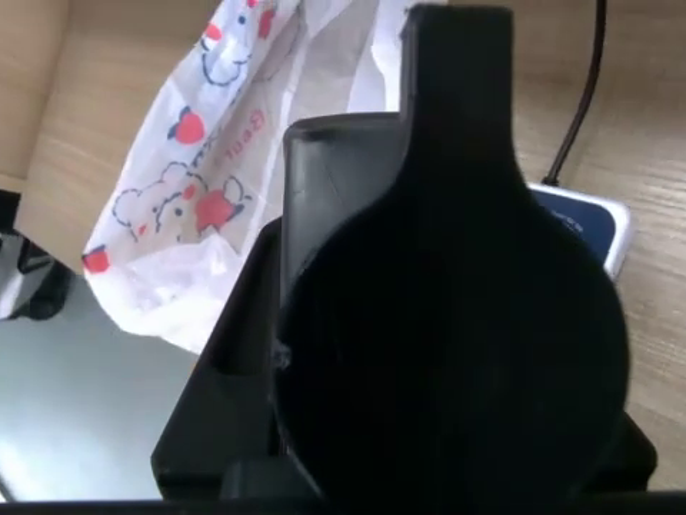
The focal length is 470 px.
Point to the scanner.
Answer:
[580,228]

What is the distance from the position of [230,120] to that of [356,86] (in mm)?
117

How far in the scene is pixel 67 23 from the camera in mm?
591

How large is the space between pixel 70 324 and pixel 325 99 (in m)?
1.797

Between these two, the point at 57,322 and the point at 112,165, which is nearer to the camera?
the point at 112,165

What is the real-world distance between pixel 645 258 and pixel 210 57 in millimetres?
341

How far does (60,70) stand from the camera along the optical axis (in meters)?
0.587

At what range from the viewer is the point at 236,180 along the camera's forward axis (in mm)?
409

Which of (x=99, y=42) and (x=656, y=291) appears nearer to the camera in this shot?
(x=656, y=291)

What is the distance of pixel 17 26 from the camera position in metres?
0.554

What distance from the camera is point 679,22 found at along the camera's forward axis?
0.258 metres

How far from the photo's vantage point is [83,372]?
170.0 centimetres

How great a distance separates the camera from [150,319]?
307 mm

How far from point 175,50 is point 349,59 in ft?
0.729

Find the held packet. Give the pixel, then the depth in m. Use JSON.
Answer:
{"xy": [207, 189], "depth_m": 0.418}

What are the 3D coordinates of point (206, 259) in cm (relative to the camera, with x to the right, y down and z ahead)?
(-11.2, 0.2, 38.2)

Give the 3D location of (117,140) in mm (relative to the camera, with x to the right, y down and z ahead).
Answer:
(-249, -130, 507)

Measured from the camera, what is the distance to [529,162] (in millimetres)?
288

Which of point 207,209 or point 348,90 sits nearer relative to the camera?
point 348,90
